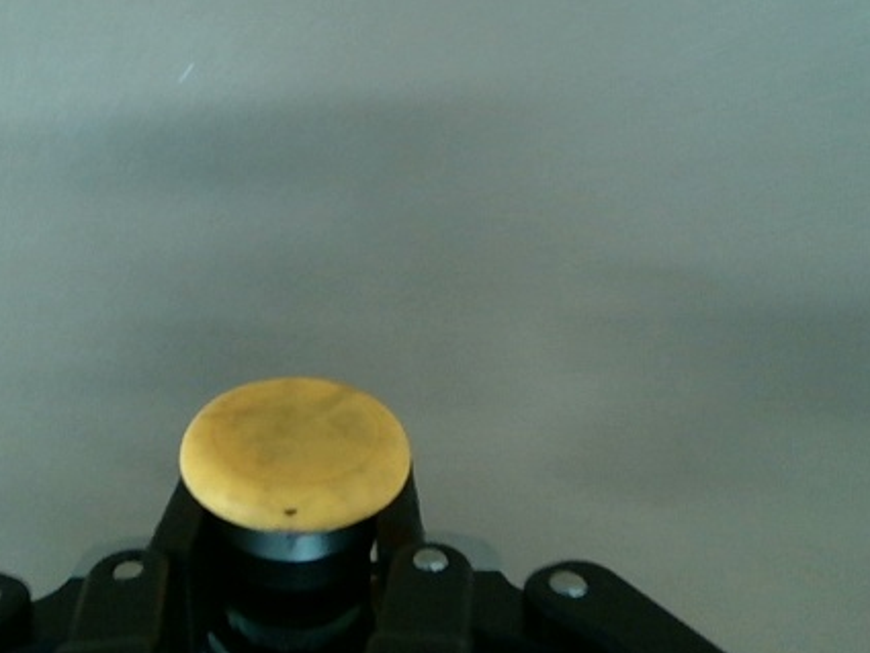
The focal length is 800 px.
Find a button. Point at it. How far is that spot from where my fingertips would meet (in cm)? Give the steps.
Where the fingertips would meet: at (298, 500), depth ≈ 16.4 cm
Button: at (295, 451), depth ≈ 13.9 cm
Ahead = object depth - fingertip depth = 13.9 - 16.4 = -2.5 cm
Right of the fingertips ≈ 0.1 cm
Down from the fingertips ≈ -1.8 cm
Total distance = sqrt(ahead^2 + right^2 + down^2) = sqrt((-2.5)^2 + 0.1^2 + (-1.8)^2) = 3.1 cm
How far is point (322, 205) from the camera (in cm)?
28.1
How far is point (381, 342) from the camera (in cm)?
28.4
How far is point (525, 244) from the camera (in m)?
0.26
